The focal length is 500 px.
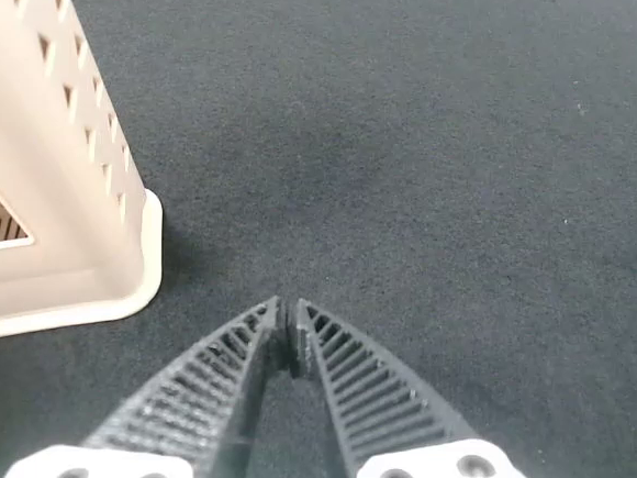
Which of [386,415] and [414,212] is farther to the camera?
[414,212]

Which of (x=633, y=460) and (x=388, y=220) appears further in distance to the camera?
(x=388, y=220)

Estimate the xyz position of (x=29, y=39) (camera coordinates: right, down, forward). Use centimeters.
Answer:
(-6.6, -4.5, 11.2)

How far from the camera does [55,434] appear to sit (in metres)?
0.18

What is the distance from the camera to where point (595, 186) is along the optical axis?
0.24 meters

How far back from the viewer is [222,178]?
9.89 inches

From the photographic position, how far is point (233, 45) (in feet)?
1.04

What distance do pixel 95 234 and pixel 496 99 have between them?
225 mm

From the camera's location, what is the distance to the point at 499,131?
0.878ft

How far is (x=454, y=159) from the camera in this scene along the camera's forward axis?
256mm

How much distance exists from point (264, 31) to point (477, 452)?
0.30m

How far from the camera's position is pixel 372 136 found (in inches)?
10.49

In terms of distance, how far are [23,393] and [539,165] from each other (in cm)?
25.1

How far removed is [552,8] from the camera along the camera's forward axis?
334mm

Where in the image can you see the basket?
(71, 188)

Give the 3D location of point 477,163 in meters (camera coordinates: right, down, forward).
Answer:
(0.081, -0.039, 0.254)

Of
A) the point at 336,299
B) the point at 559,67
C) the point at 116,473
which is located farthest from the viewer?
the point at 559,67

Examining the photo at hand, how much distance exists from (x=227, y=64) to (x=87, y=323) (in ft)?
0.58
